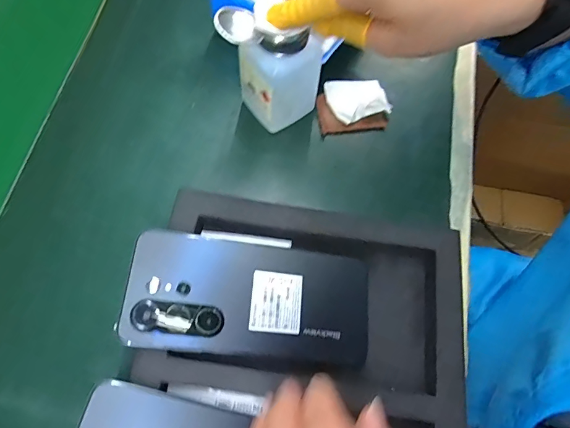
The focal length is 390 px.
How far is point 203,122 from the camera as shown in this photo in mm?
364

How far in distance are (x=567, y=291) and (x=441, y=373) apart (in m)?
0.09

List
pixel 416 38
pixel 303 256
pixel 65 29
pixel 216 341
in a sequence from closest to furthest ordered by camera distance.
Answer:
pixel 416 38 < pixel 216 341 < pixel 303 256 < pixel 65 29

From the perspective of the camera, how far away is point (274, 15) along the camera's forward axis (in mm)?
261

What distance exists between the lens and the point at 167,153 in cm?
35.2

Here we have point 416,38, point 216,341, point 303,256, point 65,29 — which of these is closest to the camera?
point 416,38

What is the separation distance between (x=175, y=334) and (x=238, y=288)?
5.1 cm

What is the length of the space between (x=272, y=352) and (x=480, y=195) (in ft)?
3.49

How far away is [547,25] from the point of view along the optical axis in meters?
0.22

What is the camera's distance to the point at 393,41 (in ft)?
0.78

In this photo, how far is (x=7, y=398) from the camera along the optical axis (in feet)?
0.90

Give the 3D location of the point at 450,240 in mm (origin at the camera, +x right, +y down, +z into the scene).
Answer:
(126, 20, 298)

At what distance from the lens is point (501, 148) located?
969 millimetres

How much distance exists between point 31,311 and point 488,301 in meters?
0.42

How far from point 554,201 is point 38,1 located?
1.47 m

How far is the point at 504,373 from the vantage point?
0.851 ft

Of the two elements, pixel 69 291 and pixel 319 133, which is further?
pixel 319 133

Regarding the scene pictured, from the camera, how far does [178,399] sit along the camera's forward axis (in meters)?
0.24

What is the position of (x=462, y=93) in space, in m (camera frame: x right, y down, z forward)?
(0.171, -0.116, 0.377)

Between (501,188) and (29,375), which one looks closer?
(29,375)

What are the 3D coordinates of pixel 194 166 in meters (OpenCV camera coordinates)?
(-0.081, -0.043, 0.352)

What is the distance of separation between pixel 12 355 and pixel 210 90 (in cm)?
27.0

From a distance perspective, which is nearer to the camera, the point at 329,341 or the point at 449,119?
the point at 329,341
